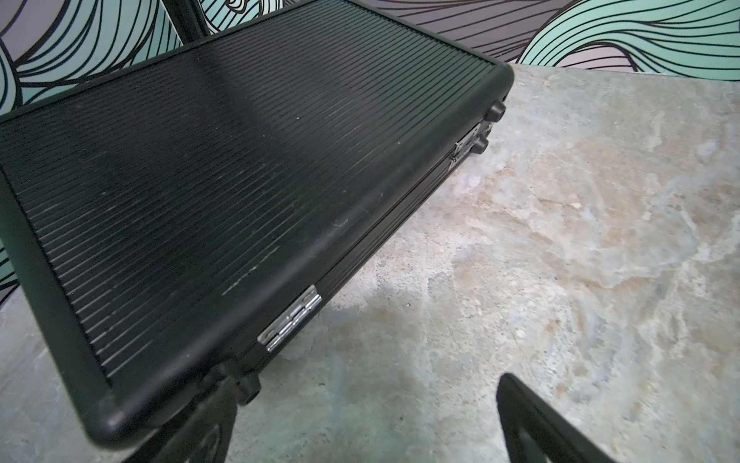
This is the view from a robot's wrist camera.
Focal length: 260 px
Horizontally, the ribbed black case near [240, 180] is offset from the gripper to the left.
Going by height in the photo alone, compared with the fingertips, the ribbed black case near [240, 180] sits higher.
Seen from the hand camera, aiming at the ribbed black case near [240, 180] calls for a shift up.
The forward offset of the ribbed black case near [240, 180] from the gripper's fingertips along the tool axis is 2.9 inches.
